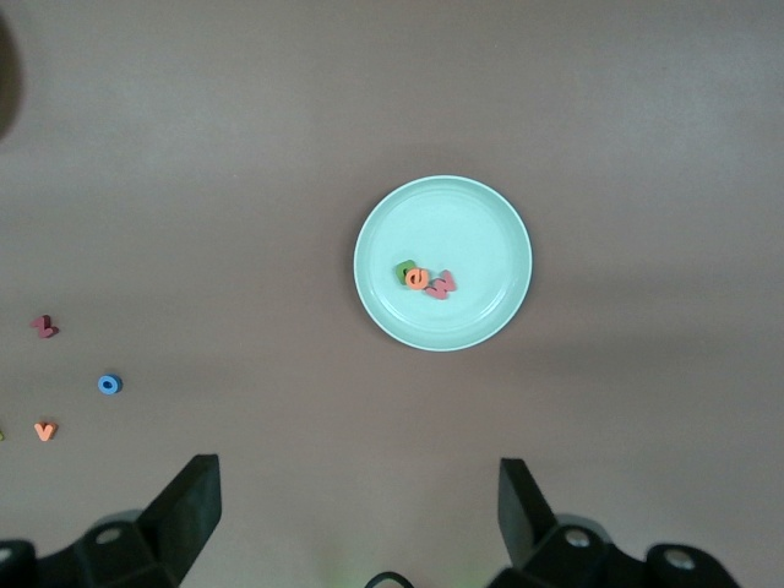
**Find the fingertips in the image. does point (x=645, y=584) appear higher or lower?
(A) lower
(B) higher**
A

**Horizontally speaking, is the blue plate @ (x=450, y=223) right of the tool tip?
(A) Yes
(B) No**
A

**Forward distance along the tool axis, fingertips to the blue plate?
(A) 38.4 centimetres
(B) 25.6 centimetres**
A

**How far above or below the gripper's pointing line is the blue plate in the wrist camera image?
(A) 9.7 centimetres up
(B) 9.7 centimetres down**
A

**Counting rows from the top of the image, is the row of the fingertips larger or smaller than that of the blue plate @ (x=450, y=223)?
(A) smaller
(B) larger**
B

